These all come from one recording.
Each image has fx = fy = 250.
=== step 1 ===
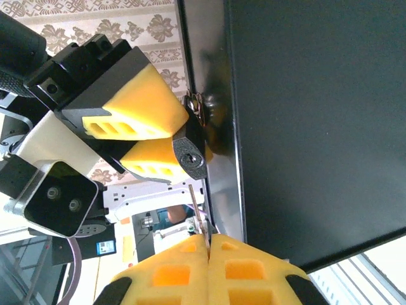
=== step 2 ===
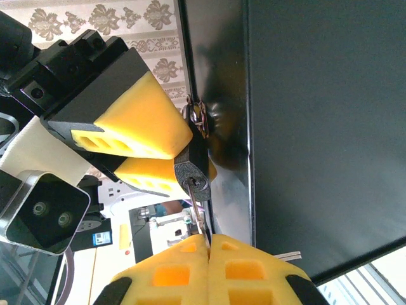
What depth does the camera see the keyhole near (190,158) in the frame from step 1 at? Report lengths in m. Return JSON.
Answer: {"result_m": 0.123}
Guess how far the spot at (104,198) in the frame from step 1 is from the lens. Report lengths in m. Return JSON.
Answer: {"result_m": 0.467}
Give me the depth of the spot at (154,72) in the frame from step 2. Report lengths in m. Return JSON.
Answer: {"result_m": 0.706}
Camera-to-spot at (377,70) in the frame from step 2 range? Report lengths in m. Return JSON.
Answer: {"result_m": 0.098}
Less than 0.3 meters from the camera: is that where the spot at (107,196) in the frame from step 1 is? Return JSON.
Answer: {"result": false}
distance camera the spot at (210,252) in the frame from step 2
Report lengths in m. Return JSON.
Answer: {"result_m": 0.076}
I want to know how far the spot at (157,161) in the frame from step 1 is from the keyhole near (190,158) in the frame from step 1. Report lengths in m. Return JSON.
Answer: {"result_m": 0.041}
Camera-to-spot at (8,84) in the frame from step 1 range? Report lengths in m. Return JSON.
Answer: {"result_m": 0.208}
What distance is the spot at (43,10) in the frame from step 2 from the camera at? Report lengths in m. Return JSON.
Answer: {"result_m": 0.569}
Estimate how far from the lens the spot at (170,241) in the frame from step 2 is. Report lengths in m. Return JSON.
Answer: {"result_m": 3.446}
